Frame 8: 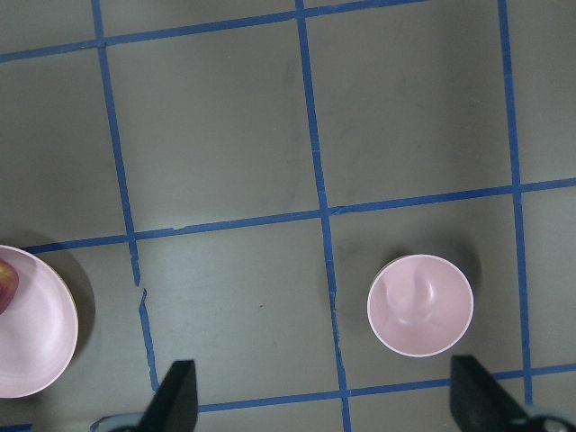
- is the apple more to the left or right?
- left
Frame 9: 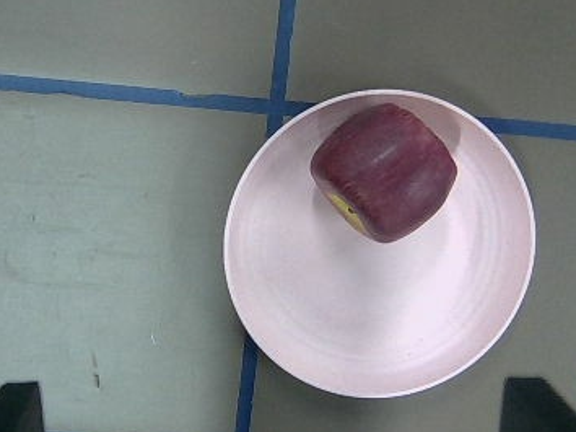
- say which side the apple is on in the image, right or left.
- right
